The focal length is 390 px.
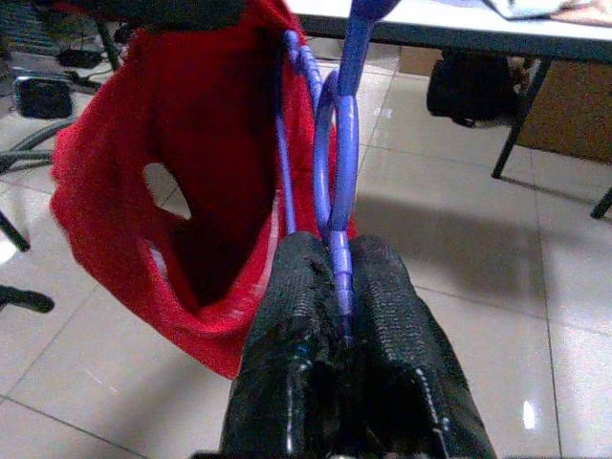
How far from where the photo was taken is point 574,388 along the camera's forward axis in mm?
827

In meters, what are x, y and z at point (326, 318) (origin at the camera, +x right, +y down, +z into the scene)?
(0.004, 0.016, 0.063)

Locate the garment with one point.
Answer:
[202,163]

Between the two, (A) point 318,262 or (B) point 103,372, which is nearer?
(A) point 318,262

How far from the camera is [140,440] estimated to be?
79.6cm

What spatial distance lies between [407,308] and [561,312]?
1089 millimetres

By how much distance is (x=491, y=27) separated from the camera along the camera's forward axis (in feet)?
1.045

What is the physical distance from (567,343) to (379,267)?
3.449 ft

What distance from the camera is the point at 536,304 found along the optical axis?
948 mm

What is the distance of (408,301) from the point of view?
2.63 inches

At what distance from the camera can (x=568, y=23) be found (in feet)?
1.043

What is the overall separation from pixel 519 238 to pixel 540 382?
1.299 ft

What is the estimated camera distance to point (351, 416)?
62 mm

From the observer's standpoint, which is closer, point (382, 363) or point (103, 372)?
point (382, 363)

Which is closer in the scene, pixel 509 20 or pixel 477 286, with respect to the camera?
pixel 509 20

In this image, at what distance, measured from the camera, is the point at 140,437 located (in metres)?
0.800

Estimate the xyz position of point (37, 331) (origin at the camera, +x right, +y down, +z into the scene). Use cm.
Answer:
(-65.1, 27.2, 97.7)

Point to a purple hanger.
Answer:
(344, 143)

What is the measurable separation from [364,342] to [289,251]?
24 millimetres
